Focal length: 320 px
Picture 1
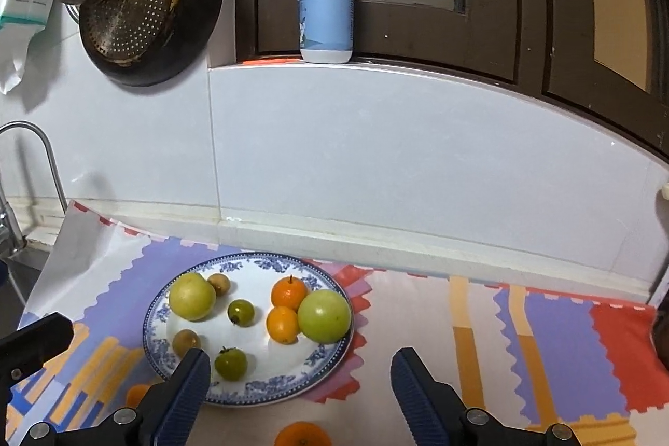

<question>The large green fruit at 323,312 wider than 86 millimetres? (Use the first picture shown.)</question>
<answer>no</answer>
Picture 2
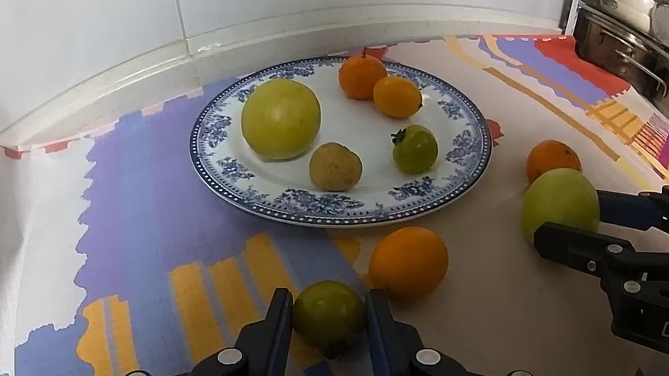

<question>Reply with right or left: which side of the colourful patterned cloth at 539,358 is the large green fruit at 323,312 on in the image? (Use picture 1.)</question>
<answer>left</answer>
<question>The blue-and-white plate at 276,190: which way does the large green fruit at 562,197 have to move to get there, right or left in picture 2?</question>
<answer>left</answer>
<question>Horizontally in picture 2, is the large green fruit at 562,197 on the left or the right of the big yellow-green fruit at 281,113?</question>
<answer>right</answer>
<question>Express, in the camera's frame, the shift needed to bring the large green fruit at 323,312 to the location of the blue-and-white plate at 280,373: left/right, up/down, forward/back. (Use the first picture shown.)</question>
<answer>38 millimetres to the left, 54 millimetres down and 9 millimetres back</answer>
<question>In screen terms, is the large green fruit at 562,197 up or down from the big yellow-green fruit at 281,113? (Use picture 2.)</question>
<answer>down</answer>
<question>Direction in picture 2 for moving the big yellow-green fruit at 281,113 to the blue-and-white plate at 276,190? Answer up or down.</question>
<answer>down</answer>
